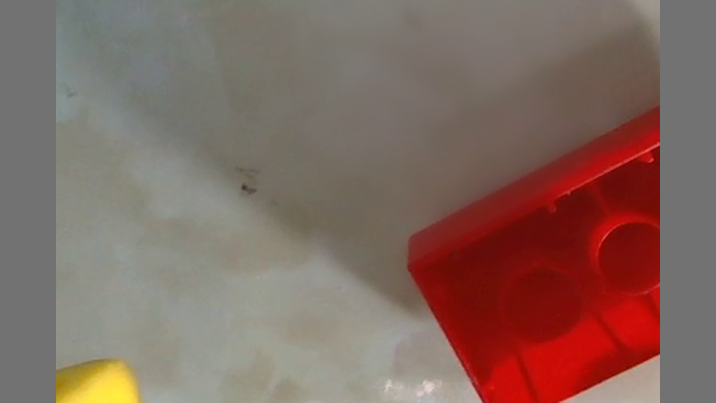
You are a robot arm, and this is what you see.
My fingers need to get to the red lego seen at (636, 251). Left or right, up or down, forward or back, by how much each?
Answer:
36 millimetres to the right, then 22 millimetres up, then 9 millimetres forward.
